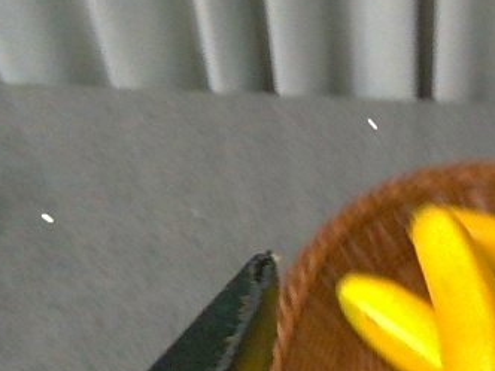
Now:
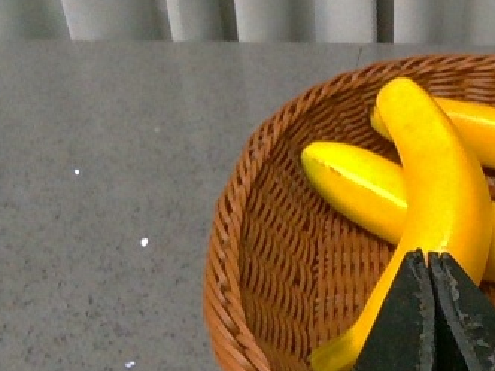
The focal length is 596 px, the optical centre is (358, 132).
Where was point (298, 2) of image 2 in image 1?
[338, 53]
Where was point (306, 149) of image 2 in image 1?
[342, 286]
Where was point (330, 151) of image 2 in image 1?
[366, 288]
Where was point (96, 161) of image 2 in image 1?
[136, 252]
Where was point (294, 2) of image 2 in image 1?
[333, 53]
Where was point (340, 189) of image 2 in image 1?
[375, 334]
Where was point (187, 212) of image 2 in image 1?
hidden
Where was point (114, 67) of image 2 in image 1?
[154, 126]
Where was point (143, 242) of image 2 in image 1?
hidden
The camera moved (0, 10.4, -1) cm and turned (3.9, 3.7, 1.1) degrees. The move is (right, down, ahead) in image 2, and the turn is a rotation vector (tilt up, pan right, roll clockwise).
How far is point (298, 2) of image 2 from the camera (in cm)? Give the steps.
Match in image 1: (338, 53)
Lens distortion: small
With the camera's turn undone = (338, 53) rotated by (-3.9, -3.7, -1.1) degrees = (298, 95)
Disparity in y = 95 - 2 = 93 px
Pixels from centre = 95 - 132 = -37 px
Depth = (focal length * move down - pixels from centre * move ahead) / disparity = (596 * 10.4 - (-37) * (-1)) / 93 = (6198.4 - 37) / 93 = 6161.4 / 93 = 66.3 cm
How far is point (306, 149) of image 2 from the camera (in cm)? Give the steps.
Match in image 1: (342, 286)
Lens distortion: small
With the camera's turn undone = (342, 286) rotated by (-3.9, -3.7, -1.1) degrees = (306, 331)
Disparity in y = 331 - 149 = 182 px
Pixels from centre = 331 - 132 = 199 px
Depth = (focal length * move down - pixels from centre * move ahead) / disparity = (596 * 10.4 - 199 * (-1)) / 182 = (6198.4 - (-199)) / 182 = 6397.4 / 182 = 35.2 cm
